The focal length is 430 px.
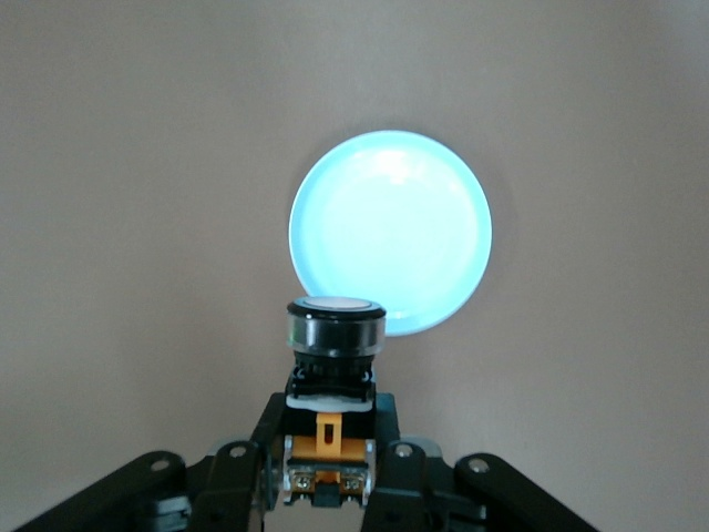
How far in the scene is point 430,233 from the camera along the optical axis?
1.330ft

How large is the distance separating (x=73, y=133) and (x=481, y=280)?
16.37 inches

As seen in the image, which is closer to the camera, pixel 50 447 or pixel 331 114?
pixel 331 114

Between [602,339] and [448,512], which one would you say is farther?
[602,339]

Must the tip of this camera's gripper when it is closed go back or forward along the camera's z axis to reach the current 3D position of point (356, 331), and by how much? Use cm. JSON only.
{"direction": "back", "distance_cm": 2.6}

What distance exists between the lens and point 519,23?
1.252 ft

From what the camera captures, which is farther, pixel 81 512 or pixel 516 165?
pixel 516 165

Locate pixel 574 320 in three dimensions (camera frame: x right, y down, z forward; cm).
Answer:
(21.1, 4.9, 41.7)

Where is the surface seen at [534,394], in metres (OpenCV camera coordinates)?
(0.177, 0.124, 0.429)

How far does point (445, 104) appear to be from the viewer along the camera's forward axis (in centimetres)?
39.3

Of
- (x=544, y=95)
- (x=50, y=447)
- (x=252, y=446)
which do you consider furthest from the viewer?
(x=50, y=447)

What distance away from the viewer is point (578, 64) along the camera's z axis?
38.5cm

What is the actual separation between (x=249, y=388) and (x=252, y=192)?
197 mm

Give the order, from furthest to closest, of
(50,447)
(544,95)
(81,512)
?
1. (50,447)
2. (544,95)
3. (81,512)

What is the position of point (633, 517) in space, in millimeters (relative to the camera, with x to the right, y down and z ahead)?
(286, 256, 443)

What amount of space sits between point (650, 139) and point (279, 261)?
1.195 ft

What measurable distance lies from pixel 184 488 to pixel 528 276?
37.3cm

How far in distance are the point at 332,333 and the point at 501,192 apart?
1.036 ft

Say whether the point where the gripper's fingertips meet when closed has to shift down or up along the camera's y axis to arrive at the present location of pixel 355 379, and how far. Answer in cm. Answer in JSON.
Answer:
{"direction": "up", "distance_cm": 2.7}

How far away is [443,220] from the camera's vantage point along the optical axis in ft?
1.320

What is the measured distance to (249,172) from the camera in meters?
0.407

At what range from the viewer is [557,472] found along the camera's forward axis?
1.442 ft

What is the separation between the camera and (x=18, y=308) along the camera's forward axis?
0.433 metres

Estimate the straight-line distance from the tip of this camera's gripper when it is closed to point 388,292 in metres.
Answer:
0.256

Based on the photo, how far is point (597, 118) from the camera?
0.390 metres

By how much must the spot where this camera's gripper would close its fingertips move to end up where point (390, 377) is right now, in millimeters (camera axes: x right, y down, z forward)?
(43, 45, 266)

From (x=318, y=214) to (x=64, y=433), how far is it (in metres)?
0.357
